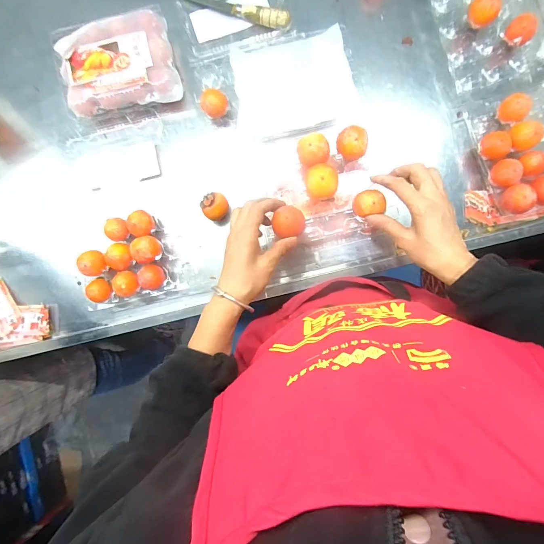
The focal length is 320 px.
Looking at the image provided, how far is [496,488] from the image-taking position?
13.5cm

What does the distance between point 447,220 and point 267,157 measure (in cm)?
33.5

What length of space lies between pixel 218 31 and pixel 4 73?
0.399 m

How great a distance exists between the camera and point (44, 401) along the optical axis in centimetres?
70.5

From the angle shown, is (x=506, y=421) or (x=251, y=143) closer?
(x=506, y=421)

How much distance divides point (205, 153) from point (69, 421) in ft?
4.622

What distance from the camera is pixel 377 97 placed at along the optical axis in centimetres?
55.6

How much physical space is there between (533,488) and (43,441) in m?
1.647

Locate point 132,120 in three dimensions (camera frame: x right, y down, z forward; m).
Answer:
(-0.239, -0.260, 0.562)

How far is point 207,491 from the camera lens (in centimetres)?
18.2

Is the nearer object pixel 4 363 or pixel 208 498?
pixel 208 498

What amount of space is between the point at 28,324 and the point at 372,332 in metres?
0.604

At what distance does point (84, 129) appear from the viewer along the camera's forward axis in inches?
22.57

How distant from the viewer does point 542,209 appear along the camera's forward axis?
529mm

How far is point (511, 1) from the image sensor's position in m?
0.525

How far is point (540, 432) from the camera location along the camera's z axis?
0.511ft

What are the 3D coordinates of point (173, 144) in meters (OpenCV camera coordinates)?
(-0.173, -0.225, 0.575)

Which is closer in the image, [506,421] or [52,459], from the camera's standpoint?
[506,421]

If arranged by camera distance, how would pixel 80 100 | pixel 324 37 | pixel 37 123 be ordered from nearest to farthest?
pixel 324 37, pixel 80 100, pixel 37 123

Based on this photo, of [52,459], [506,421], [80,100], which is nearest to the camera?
[506,421]

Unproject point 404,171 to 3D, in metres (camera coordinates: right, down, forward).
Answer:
(0.172, -0.130, 0.416)

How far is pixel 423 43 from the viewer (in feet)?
1.799

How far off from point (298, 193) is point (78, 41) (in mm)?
438
